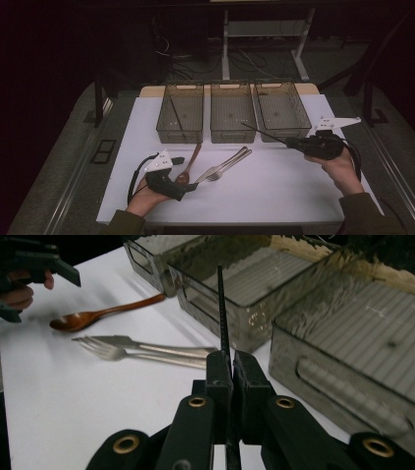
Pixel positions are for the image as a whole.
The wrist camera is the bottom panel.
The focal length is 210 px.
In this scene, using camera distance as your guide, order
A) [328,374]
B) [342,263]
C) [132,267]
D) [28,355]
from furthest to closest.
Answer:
[132,267], [28,355], [342,263], [328,374]

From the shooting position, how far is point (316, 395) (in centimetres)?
19.1

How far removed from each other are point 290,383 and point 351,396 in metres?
0.052

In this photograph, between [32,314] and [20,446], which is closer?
[20,446]

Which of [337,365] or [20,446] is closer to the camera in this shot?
[337,365]

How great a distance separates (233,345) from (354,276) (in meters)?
0.181

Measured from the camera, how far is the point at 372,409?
0.165 meters

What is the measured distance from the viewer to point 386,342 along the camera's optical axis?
0.804 ft

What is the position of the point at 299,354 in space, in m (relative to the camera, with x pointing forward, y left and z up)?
(0.181, -0.078, -0.002)

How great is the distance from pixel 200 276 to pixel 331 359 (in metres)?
0.249

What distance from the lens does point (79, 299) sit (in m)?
0.406

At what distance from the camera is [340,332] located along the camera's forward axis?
0.868ft

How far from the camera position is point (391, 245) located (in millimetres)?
290

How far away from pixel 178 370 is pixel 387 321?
26.8cm

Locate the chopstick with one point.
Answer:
[222,308]

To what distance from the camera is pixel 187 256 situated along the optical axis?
31.5 cm

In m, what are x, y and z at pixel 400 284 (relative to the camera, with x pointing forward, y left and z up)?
(0.302, -0.273, 0.096)

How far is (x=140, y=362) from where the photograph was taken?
0.280 metres
